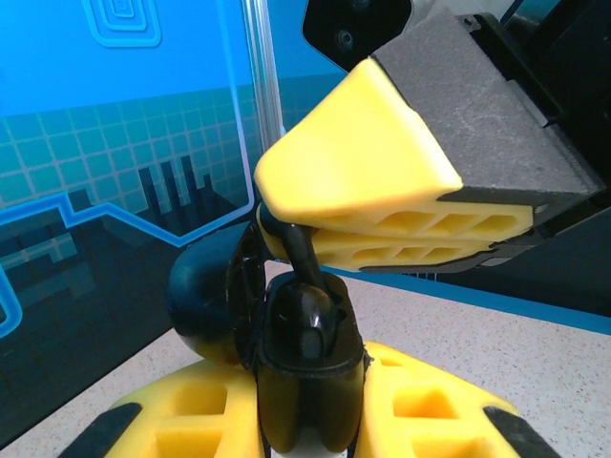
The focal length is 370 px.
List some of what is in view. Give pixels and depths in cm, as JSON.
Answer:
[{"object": "dark rounded lid", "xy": [205, 305], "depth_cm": 6.4}, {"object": "tiny black stemmed earbud", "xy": [294, 250], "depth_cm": 8.0}]

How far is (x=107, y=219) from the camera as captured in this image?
567 mm

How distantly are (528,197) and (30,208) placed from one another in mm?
573

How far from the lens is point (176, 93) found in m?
0.638

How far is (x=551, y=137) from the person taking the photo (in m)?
0.083

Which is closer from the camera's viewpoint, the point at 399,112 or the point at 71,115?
the point at 399,112

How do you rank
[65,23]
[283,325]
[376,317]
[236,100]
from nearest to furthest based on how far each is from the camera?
[283,325], [65,23], [376,317], [236,100]

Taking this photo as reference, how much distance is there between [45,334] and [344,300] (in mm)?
584

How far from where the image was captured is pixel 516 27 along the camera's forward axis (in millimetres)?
108

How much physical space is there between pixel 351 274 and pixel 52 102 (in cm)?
61.0

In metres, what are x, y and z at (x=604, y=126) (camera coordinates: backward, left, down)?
(-0.089, -0.072, -0.025)

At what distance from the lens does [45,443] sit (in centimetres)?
48.4

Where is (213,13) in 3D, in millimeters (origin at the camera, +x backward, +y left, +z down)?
(-675, 169, -393)

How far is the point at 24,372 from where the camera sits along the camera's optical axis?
0.496 m

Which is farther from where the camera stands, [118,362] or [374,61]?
[118,362]

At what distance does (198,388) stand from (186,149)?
656 mm

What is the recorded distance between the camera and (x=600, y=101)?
0.089 meters

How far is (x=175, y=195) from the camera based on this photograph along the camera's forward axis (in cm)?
66.3
